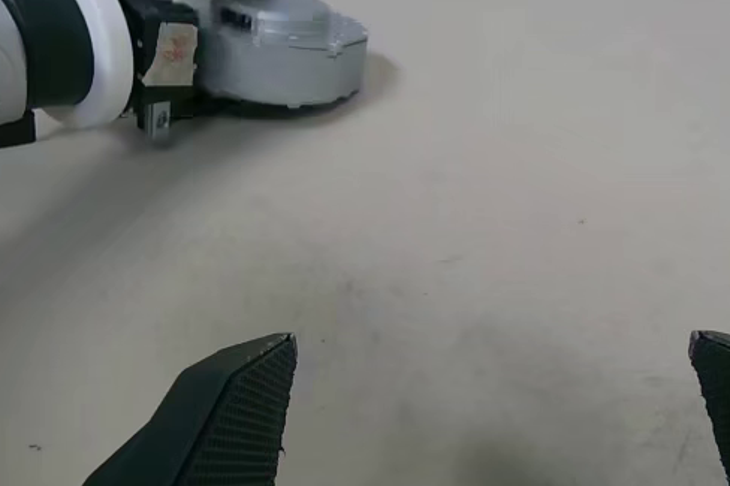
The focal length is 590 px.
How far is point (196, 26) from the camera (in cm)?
24.3
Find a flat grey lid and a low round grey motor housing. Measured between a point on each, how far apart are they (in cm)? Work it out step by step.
Flat grey lid: at (286, 27), depth ≈ 24.9 cm
Low round grey motor housing: at (301, 74), depth ≈ 26.1 cm
Gap in the image plane ≈ 1.6 cm
Depth gap = 26.1 - 24.9 = 1.2 cm
Total distance = √(gap in the image plane² + depth gap²) = √(1.6² + 1.2²) = 2.0 cm
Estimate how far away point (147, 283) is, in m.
0.208
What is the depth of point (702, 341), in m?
0.100
